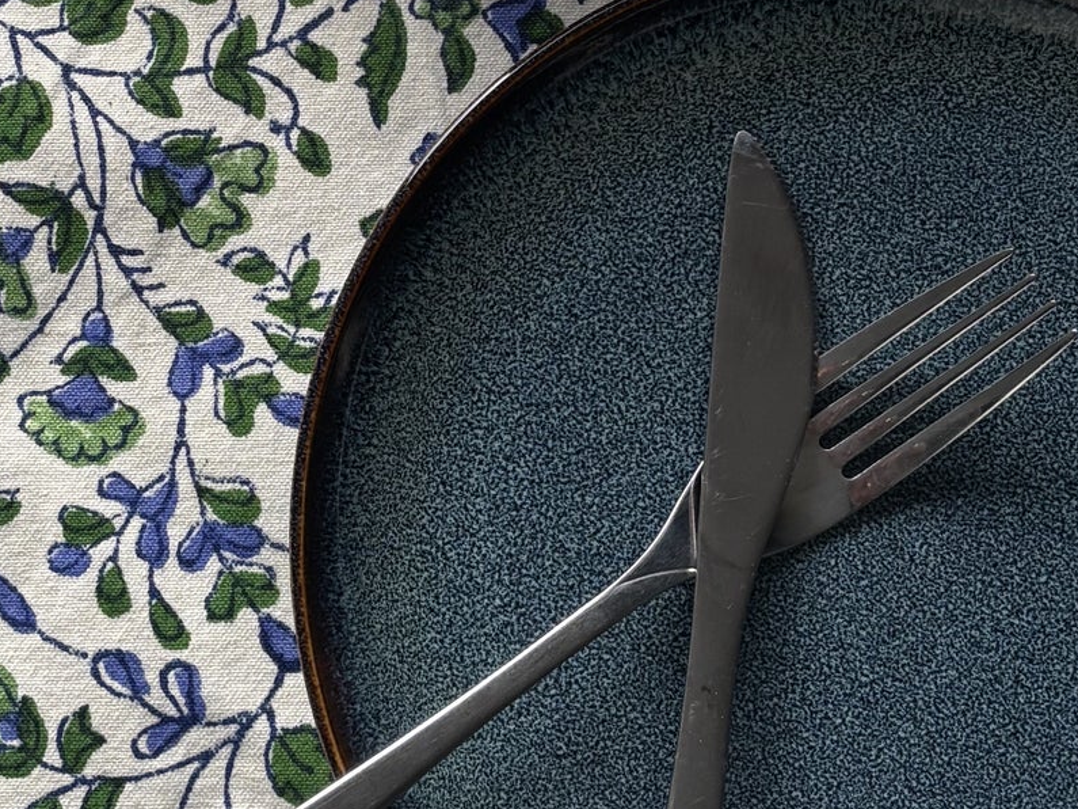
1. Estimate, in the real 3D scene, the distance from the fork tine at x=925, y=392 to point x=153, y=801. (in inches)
5.9
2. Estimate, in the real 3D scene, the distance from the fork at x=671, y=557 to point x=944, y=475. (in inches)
2.0
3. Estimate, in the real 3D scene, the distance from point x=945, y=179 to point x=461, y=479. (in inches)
3.8
